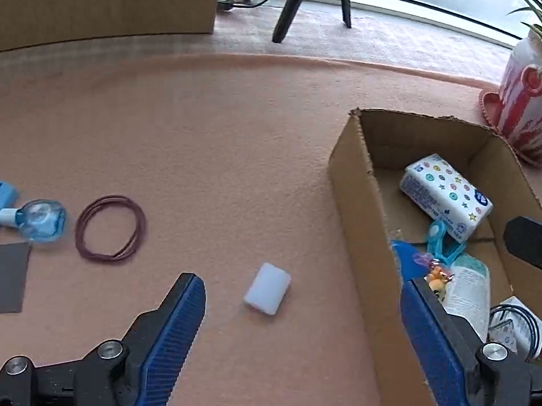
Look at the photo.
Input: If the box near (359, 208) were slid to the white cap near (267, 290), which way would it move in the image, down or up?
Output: down
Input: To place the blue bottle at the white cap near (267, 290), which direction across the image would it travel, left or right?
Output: right
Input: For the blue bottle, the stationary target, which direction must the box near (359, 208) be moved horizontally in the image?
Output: left
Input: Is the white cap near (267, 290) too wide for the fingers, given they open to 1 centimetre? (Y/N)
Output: Y
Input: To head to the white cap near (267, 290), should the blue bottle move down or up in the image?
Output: down
